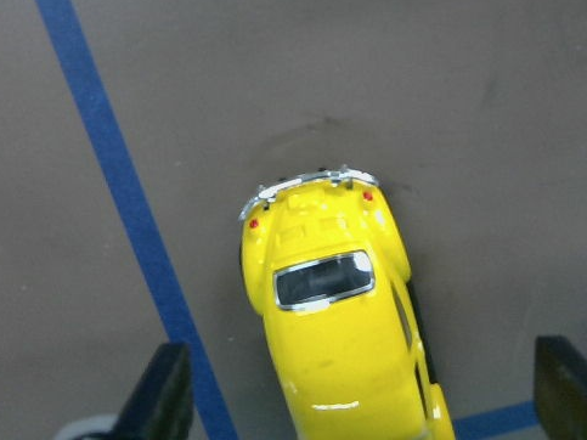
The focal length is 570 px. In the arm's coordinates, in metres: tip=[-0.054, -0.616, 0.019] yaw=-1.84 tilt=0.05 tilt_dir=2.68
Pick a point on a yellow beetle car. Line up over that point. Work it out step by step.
Yellow beetle car: at (327, 272)
Spot straight below the gripper: (358, 351)
Gap right in the picture ≈ -0.009 m
Gap up in the picture ≈ 0.029 m
Picture right, in the arm's axes = (cos(yaw), sin(yaw)) = (cos(-1.84), sin(-1.84)) = (-0.266, -0.964)
Picture up, in the arm's axes = (-sin(yaw), cos(yaw)) = (0.964, -0.266)
Move = gap right * picture right + gap up * picture up = -0.009 * (-0.266, -0.964) + 0.029 * (0.964, -0.266) = (0.030, 0.001) m
New position = tip + move = (-0.054, -0.616) + (0.030, 0.001) = (-0.024, -0.615) m
Length of the move = sqrt(0.030^2 + 0.001^2) = 0.030 m
Lined up to begin with (within 0.02 m)? 0.030 >= 0.02, so no
